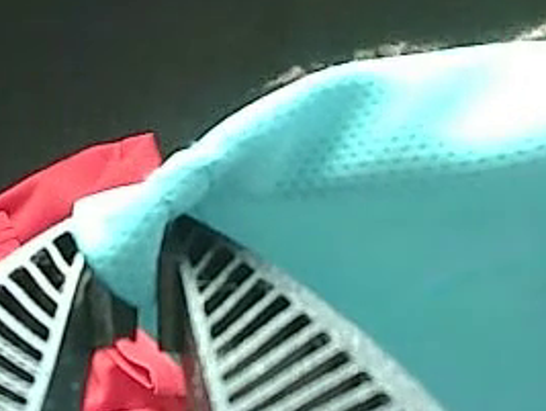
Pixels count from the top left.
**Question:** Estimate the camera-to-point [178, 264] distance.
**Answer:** 12.0 cm

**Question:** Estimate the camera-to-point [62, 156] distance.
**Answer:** 50.3 cm

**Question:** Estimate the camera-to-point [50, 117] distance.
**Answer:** 51.7 cm

